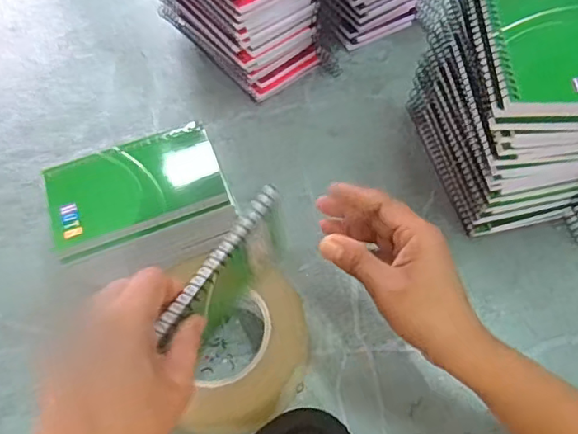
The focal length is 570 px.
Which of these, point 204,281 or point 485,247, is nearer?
point 204,281

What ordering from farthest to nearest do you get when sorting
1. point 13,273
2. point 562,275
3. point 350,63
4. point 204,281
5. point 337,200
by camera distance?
1. point 350,63
2. point 13,273
3. point 562,275
4. point 337,200
5. point 204,281

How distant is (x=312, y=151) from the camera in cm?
55.0

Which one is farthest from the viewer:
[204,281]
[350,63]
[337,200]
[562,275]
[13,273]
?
[350,63]

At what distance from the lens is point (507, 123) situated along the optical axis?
365mm

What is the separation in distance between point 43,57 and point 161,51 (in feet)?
0.47

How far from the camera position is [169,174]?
447 millimetres

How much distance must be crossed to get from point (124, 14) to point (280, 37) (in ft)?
0.80

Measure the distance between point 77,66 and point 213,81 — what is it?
0.547 ft

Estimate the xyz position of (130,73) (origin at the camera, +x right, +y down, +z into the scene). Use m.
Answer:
(-0.177, -0.160, 0.642)

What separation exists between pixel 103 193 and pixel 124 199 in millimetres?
18

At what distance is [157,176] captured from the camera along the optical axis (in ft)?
1.47

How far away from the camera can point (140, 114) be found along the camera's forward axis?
0.61 meters

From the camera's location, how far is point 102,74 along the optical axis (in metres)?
0.65

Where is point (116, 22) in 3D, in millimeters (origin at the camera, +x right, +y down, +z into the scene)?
(-206, -233, 689)

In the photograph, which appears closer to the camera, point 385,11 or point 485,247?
point 485,247

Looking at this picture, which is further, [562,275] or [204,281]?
[562,275]

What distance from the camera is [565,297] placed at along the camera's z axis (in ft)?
1.49

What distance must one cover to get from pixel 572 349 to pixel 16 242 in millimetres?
493

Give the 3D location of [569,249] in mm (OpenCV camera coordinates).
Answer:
(237, 28, 469)

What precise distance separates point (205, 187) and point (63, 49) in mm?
354

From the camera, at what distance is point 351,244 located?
1.157 ft

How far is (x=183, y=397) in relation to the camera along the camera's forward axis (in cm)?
28.2
